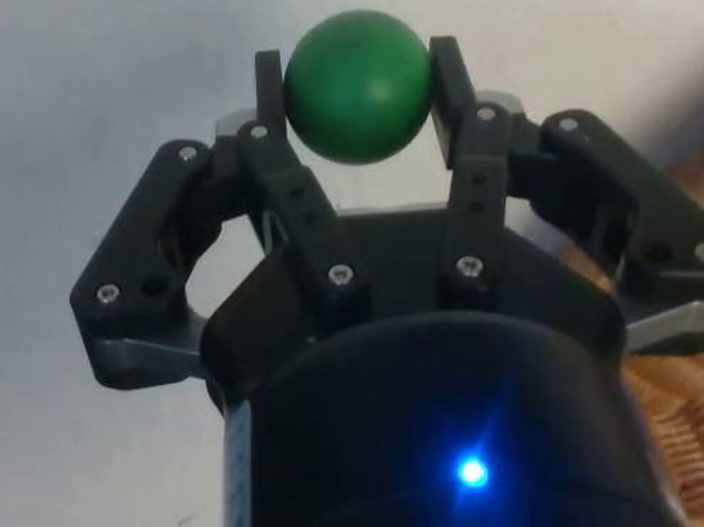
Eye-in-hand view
Find a ball and give the pixel. (x=359, y=85)
